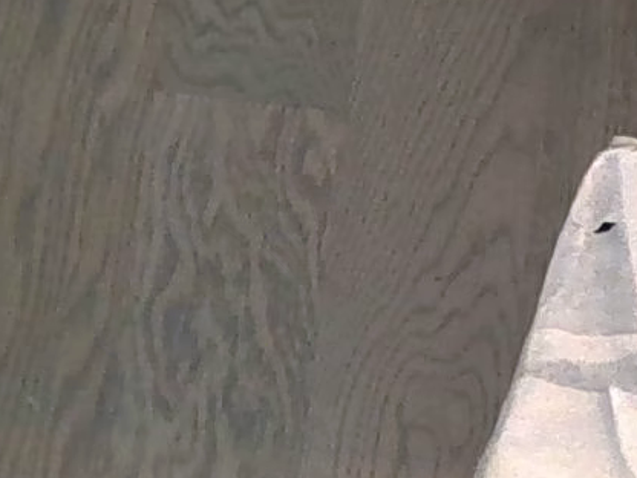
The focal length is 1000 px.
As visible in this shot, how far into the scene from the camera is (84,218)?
0.72 metres

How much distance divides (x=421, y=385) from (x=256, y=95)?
226 mm

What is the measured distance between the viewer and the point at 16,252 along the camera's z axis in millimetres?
723

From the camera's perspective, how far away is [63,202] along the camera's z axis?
721mm

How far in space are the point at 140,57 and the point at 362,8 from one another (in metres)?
0.15

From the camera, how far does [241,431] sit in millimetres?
682

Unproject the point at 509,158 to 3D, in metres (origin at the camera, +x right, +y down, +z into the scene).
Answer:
(0.130, -0.054, 0.669)

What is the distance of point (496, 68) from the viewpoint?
67.7cm

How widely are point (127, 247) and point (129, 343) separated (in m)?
0.06

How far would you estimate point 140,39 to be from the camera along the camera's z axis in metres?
0.72

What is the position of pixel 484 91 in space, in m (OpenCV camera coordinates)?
(0.114, -0.101, 0.676)

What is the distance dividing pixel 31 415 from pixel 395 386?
0.24 meters

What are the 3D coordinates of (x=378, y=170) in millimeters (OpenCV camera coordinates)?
(43, -46, 684)

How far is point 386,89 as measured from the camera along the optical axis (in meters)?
0.69

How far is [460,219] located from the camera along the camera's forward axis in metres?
0.67

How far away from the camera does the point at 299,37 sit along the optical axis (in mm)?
704

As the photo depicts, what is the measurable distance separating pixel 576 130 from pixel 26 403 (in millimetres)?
403

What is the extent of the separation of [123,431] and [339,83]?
0.27m
